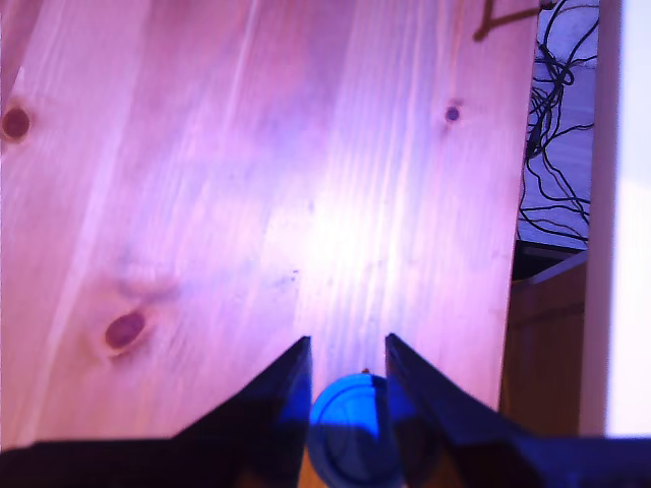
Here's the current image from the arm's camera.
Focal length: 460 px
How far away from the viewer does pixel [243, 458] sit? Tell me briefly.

74 millimetres from the camera.

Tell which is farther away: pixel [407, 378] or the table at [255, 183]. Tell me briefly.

Farther: the table at [255, 183]

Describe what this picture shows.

A gripper with dark fingers is over a brightly lit, knotty wooden surface, with a round blue object between the fingers and a tangle of black cables beyond the surface's right edge.

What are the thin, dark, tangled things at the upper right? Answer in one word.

Cables

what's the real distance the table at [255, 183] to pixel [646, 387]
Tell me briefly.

~221 millimetres

